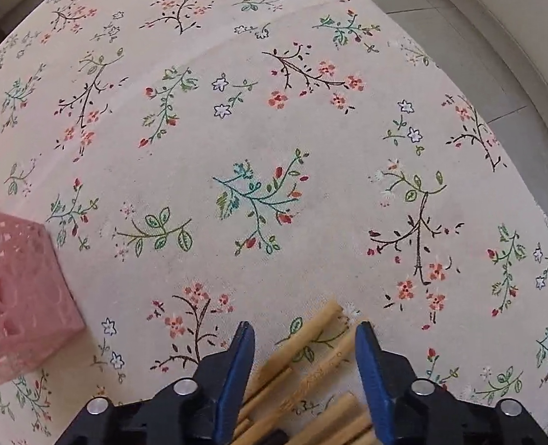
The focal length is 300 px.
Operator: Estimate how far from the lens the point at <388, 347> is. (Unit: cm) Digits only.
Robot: 13.3
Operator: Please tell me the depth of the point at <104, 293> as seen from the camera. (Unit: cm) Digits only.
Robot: 13.9
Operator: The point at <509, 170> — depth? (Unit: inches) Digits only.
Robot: 5.9
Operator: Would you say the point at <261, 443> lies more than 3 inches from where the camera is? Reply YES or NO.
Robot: YES
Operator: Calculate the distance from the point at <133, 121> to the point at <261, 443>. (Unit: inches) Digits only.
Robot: 7.3
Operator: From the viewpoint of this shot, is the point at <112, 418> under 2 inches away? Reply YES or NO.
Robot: NO
